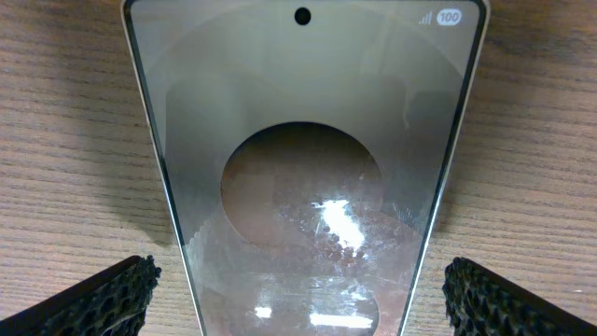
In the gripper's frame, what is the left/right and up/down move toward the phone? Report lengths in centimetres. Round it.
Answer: right by 0; up by 6
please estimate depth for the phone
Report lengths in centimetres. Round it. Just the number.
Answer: 8
